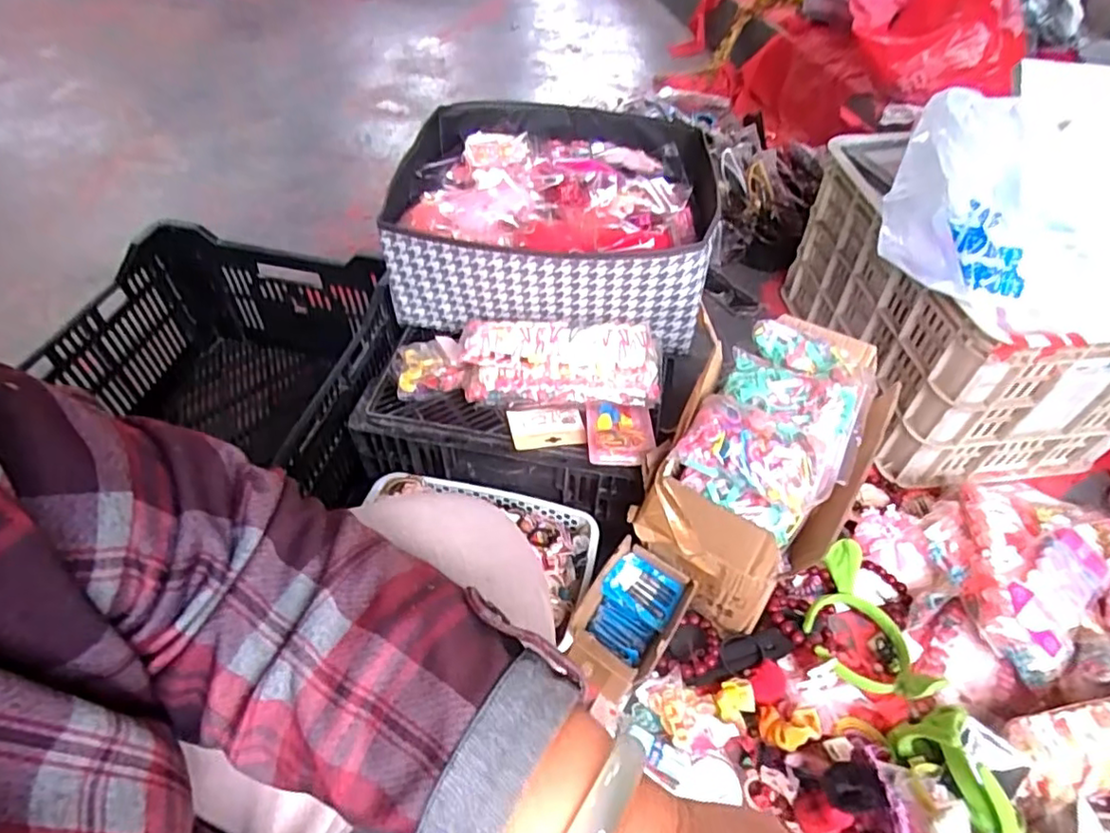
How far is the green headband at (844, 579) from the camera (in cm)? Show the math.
Edges: (829, 548), (924, 699)
Physical span ≈ 21.5 cm
Span in the image = √((924 - 829)² + (699 - 548)²) = 178 px
Focal length ≈ 630 px
Distance = focal length · physical span / span in the image = 630 · 21.5 / 178 = 76.1 cm
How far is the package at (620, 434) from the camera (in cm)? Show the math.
Edges: (586, 435), (654, 435)
Physical span ≈ 8.0 cm
Span in the image = 654 - 586 = 68 px
Distance = focal length · physical span / span in the image = 630 · 8.0 / 68 = 74.1 cm
